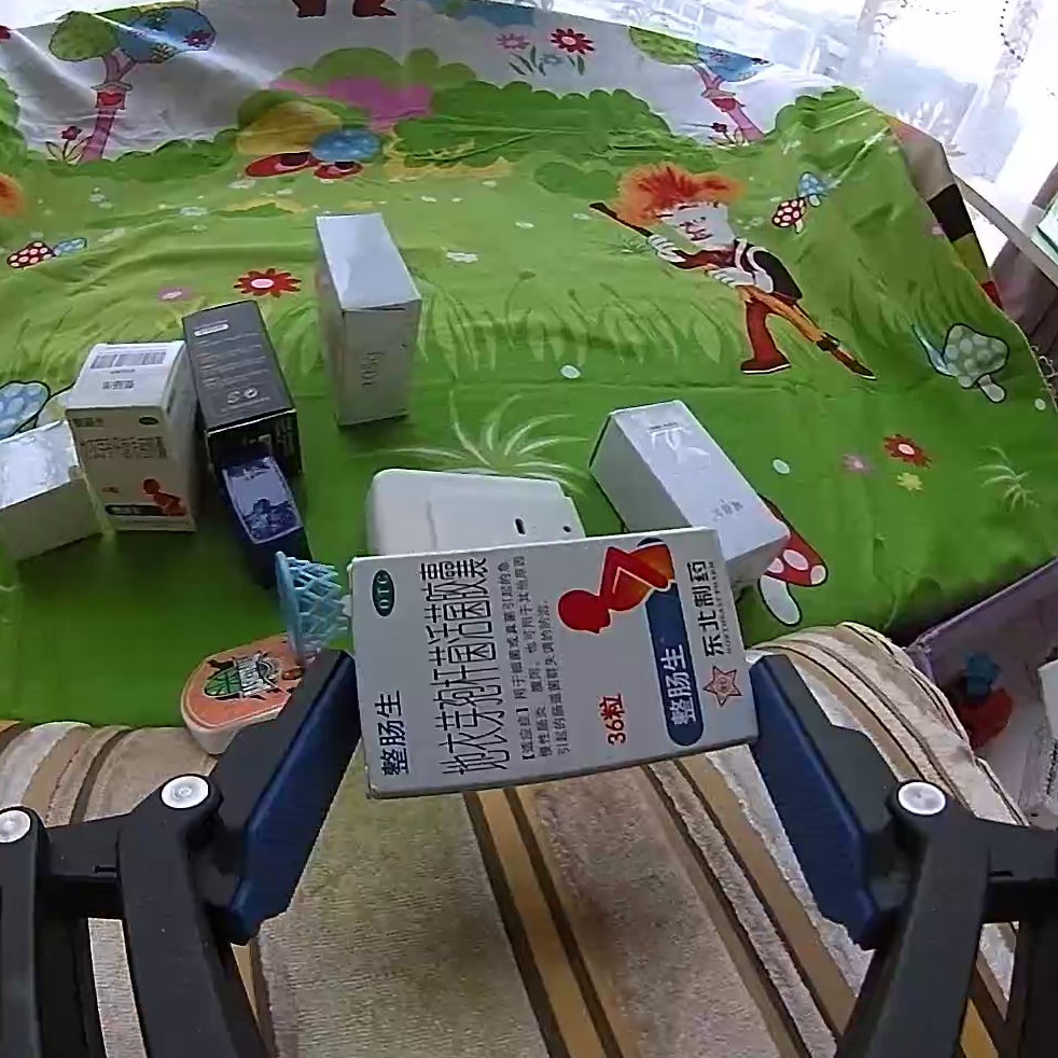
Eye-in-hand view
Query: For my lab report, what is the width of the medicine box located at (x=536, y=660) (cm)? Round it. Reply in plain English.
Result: The estimated width of the medicine box located at (x=536, y=660) is 4 centimeters.
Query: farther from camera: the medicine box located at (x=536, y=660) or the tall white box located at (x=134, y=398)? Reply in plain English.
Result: Between the medicine box located at (x=536, y=660) and the tall white box located at (x=134, y=398), the object deeper in the scene is the tall white box.
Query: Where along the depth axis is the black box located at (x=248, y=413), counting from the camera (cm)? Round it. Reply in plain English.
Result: The z-distance from the camera to the black box located at (x=248, y=413) is 24 centimeters.
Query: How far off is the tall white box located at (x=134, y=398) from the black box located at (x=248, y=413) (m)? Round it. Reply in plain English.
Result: The black box located at (x=248, y=413) and the tall white box located at (x=134, y=398) sit about 0.05 meters from each other.
